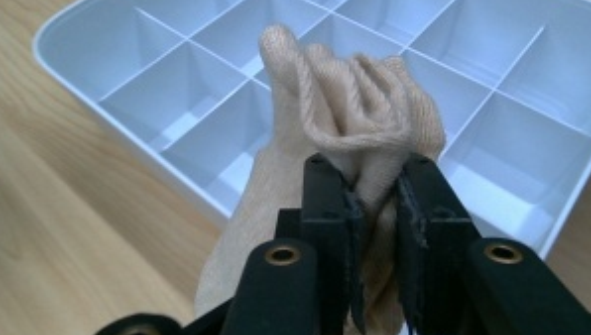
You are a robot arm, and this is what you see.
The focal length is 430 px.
Q: If I'm looking through this camera, how far away is the white tray at <88, 74>? No need to be exact. Reply in plain English.
A: Judging by eye, the white tray at <88, 74> is 31 centimeters from the camera.
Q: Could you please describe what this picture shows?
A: A black gripper is holding a piece of beige knitted fabric in front of a pale divided tray on a wooden surface.
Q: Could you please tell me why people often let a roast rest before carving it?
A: Resting helps the meat hold on to its juices when it is carved.
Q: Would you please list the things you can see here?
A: Beige fabric item, divided tray, black gripper, wooden surface.
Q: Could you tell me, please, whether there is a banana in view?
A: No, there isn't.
